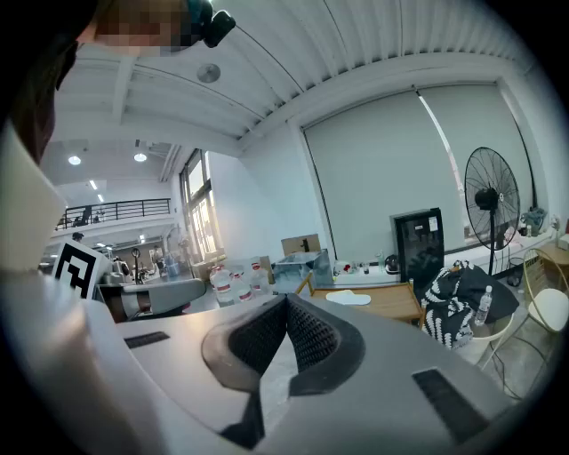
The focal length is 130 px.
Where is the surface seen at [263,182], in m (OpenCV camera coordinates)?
(-0.384, -0.777, 2.118)

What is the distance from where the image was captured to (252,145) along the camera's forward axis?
7.069 feet

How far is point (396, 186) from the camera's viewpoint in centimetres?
129.0

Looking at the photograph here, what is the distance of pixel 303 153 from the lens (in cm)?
167.3

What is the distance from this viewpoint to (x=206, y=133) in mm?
1709

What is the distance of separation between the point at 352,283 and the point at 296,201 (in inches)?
52.14

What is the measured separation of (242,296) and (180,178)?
658.5cm

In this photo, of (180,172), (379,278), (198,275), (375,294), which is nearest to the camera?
(375,294)

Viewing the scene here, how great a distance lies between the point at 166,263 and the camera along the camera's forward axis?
13.651 feet

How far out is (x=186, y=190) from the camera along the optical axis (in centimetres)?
474.5

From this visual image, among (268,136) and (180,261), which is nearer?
(268,136)

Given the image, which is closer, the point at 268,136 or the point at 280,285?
the point at 280,285

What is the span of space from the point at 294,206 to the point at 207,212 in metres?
3.250

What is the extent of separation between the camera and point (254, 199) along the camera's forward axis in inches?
89.45

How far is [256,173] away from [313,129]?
117.3 centimetres

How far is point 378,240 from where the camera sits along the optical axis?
1.495 meters

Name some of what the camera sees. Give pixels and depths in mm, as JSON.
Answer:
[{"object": "table", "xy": [391, 303], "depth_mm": 555}, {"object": "slipper", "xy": [348, 298], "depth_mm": 740}]

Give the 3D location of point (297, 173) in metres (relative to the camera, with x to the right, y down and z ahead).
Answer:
(0.146, -0.780, 1.778)
